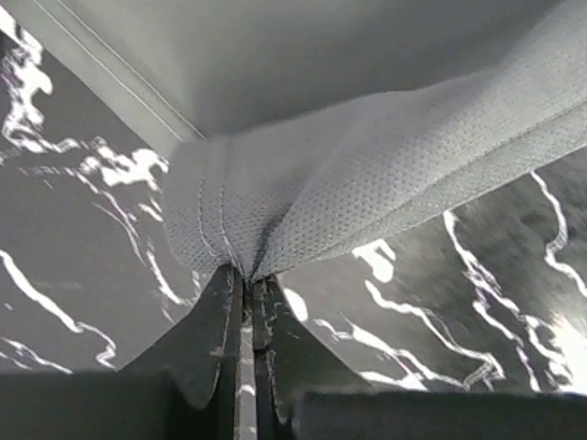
pixel <559, 165> depth (from camera) (m) ... 0.199
camera range to pixel <495, 352> (m) ... 0.248
pixel <478, 389> distance from viewpoint (m) ... 0.260
pixel <395, 299> camera depth (m) ... 0.239
pixel <584, 327> distance from lens (m) ... 0.235
pixel <339, 270> depth value (m) ... 0.235
